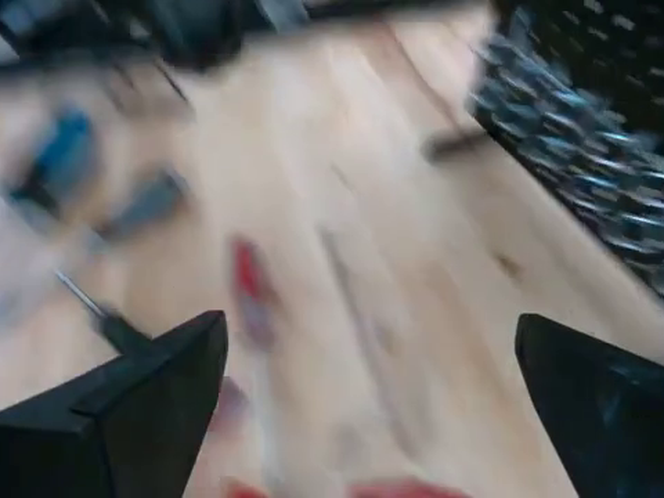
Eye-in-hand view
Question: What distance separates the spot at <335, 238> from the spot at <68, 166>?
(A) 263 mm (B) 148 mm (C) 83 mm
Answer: (A)

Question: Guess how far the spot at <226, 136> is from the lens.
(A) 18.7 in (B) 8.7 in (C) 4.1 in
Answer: (A)

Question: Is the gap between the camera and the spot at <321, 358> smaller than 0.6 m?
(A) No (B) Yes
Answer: (B)

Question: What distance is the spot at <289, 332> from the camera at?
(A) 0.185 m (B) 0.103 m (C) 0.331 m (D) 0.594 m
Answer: (C)

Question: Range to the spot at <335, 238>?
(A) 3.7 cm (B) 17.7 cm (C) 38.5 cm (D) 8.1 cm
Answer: (C)

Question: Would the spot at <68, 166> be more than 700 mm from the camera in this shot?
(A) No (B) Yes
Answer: (A)

